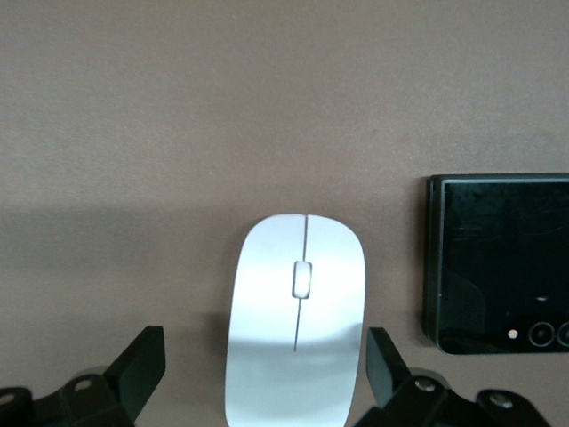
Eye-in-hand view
Input: Exercise: find the lateral displacement from the fingertips to the mouse located at (295, 332). Measure in inches.
Output: right: 0.5
Input: how far is the mouse located at (295, 332) off the gripper line vertically in the hand cam
Measure in inches.
Output: up: 0.7
